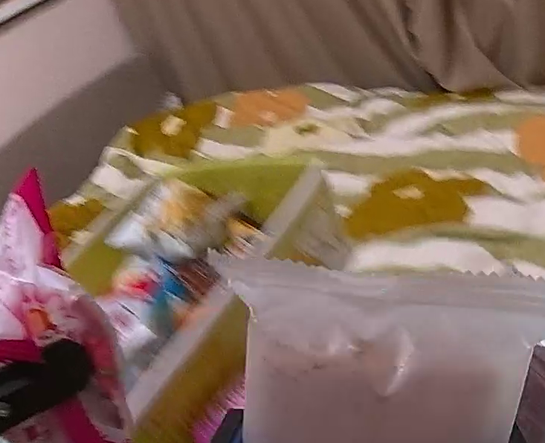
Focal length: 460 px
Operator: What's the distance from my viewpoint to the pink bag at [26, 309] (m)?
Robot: 0.131m
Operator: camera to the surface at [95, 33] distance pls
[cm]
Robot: 161.2cm
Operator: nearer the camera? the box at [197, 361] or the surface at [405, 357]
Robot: The surface at [405, 357]
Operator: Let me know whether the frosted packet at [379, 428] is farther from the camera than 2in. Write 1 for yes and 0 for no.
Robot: 1
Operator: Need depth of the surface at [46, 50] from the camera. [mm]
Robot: 1455mm
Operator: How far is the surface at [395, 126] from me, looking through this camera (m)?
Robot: 1.125m
